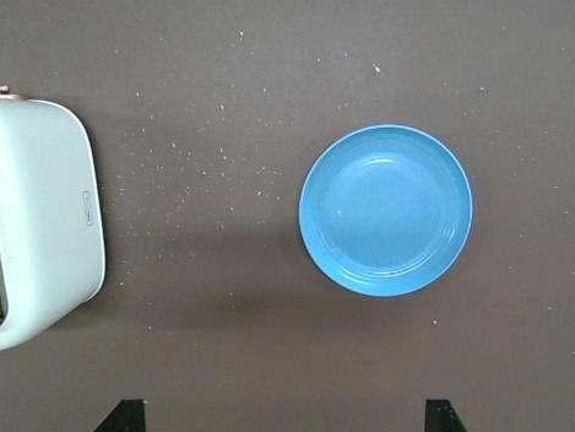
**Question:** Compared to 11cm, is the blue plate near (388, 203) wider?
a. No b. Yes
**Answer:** b.

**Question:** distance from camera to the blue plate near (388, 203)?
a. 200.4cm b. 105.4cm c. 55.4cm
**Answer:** c.

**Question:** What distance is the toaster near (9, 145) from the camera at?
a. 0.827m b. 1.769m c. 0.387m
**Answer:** c.

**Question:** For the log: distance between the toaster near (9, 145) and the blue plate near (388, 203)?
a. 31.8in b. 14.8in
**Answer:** b.

